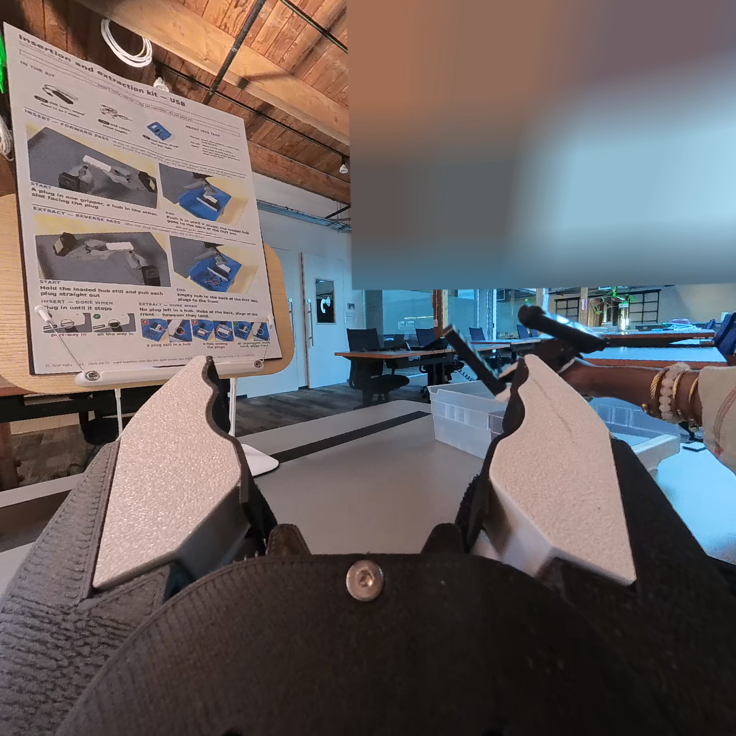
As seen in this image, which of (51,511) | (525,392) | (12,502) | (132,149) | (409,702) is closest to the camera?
(409,702)

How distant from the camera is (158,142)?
45.8 cm

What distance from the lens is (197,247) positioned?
461 millimetres

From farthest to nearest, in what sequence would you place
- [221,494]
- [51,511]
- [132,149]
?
[132,149] > [51,511] > [221,494]

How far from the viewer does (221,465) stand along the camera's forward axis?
73mm

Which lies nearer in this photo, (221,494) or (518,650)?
(518,650)

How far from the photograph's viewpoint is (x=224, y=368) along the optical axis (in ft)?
1.45

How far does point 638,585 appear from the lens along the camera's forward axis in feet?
0.17

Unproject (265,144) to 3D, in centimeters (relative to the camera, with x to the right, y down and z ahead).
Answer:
(-134.6, -292.4, 403.7)

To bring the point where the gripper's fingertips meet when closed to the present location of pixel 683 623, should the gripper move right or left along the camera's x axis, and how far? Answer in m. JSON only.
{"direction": "right", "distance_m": 0.049}

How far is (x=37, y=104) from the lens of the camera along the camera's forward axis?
375 mm

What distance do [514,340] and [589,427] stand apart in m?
4.86

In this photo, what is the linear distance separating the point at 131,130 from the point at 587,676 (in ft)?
2.16

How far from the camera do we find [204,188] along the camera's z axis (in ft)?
1.60

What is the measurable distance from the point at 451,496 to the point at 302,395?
15.259 feet

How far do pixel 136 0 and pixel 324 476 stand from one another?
11.774 ft

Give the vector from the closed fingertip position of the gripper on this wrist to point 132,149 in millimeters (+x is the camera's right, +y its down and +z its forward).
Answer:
(-330, -298, 291)

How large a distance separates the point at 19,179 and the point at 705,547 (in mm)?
793

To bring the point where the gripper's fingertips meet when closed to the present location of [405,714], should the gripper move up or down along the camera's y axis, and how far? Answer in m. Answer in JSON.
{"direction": "down", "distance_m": 0.052}

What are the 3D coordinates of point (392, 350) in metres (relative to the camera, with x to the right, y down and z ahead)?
(0.246, -0.173, 3.071)

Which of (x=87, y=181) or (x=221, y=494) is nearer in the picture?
(x=221, y=494)

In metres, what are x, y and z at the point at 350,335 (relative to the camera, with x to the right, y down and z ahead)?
(-0.186, -0.357, 3.364)

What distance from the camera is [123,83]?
447 mm

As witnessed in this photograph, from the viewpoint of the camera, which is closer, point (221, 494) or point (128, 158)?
point (221, 494)

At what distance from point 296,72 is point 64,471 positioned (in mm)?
3947

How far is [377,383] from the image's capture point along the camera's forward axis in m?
3.12

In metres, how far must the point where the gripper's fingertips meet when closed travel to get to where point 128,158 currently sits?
0.52
